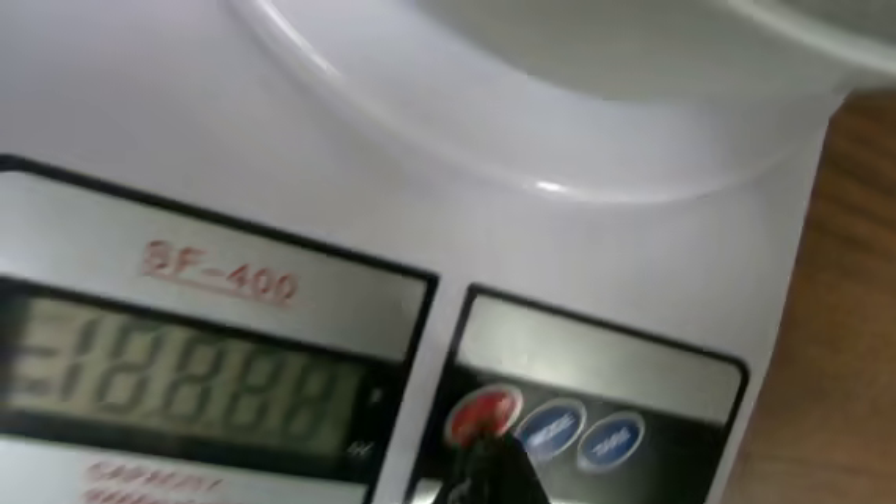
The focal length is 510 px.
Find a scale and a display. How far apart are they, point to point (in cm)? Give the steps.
Scale: pixel (291, 299), depth ~ 8.6 cm
Display: pixel (113, 368), depth ~ 8.0 cm
Gap in the image plane ~ 2.8 cm
Depth gap = 8.6 - 8.0 = 0.6 cm
Total distance = sqrt(gap in the image plane**2 + depth gap**2) = sqrt(2.8**2 + 0.6**2) = 2.9 cm
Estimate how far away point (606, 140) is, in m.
0.100
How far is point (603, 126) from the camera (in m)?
0.100
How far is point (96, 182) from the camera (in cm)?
7.6
